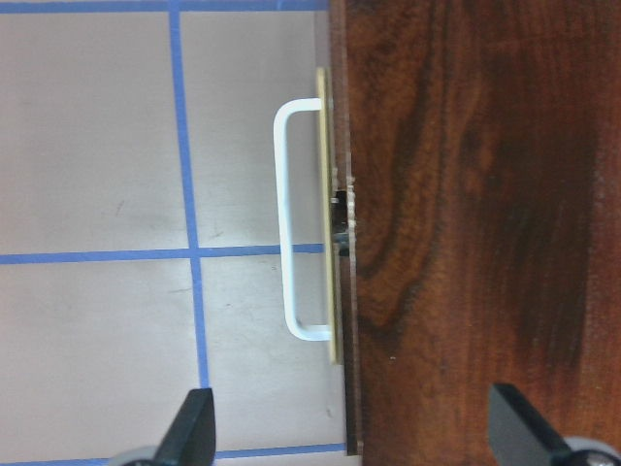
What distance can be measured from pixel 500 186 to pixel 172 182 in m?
0.32

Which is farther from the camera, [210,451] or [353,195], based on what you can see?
[353,195]

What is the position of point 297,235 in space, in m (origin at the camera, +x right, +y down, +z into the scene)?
(-0.017, 0.001, 0.476)

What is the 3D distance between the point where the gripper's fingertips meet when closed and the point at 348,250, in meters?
0.12

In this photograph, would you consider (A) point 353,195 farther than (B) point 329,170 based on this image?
No

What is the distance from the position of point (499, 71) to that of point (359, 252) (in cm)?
12.8

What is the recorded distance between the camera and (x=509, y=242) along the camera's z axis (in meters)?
0.27

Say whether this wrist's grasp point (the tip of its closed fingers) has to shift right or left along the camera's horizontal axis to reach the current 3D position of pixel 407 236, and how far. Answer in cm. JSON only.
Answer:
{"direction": "right", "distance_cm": 4.3}

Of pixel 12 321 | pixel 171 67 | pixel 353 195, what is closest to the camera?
pixel 353 195

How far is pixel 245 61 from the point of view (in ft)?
1.44

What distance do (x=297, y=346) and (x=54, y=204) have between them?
11.48 inches

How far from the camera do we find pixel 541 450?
110mm

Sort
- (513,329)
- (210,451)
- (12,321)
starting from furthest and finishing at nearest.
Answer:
(12,321) → (513,329) → (210,451)

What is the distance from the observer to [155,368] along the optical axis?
49.3 centimetres

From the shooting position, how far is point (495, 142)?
25.9cm

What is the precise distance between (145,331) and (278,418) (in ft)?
0.59

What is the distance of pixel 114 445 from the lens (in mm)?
505

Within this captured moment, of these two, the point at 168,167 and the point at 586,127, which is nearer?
the point at 586,127

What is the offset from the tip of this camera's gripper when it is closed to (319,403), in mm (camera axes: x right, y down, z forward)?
(-5, 135, 354)

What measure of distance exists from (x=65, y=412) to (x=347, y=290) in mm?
401

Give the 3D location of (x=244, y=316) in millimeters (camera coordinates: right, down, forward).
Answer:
(-75, 89, 489)

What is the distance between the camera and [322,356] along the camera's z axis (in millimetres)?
504

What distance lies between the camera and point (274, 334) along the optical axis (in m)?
0.49

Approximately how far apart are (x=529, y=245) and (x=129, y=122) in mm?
374

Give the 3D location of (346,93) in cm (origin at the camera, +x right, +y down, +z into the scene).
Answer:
(1.9, -7.8, 24.7)

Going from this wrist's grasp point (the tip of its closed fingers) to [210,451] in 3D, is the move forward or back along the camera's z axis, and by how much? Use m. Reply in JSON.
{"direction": "back", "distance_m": 0.022}

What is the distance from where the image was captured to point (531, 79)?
0.831 ft
